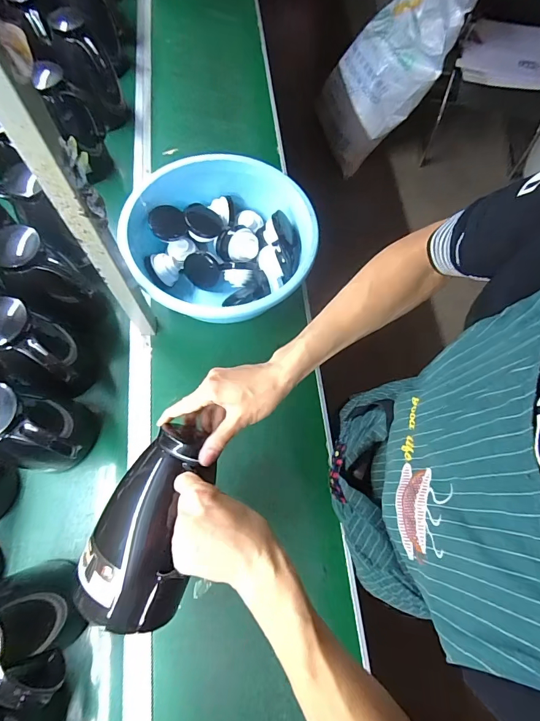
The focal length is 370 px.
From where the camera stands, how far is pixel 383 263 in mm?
397

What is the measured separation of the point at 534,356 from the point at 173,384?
0.610 meters

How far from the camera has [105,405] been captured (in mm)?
716

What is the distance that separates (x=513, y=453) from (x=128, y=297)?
22.58 inches

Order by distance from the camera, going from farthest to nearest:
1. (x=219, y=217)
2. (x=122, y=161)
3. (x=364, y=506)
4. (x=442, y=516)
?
(x=122, y=161) > (x=219, y=217) > (x=364, y=506) > (x=442, y=516)

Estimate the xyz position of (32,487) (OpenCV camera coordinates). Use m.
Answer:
(-0.429, 0.230, 0.675)

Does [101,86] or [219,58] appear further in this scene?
[219,58]

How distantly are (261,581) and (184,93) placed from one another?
122.1 centimetres

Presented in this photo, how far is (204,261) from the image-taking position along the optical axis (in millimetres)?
773

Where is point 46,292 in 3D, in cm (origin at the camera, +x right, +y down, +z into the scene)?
(-40.9, -12.5, 67.7)

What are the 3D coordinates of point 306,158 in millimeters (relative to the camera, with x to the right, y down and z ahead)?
(185, -1028, 1876)

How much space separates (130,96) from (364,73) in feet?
4.128

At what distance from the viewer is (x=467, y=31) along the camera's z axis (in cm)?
158.2

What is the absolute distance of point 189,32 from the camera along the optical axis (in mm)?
1123

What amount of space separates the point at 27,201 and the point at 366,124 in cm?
172.9

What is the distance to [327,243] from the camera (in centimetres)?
228.6

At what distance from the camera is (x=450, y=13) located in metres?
1.508

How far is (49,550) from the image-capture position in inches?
25.02

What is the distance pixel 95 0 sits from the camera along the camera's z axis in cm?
88.5

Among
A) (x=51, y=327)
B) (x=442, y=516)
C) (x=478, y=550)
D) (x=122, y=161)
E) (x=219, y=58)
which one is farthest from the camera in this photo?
(x=219, y=58)

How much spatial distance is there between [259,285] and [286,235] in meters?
0.113

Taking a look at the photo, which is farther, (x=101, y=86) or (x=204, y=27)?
(x=204, y=27)

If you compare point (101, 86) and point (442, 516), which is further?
point (101, 86)
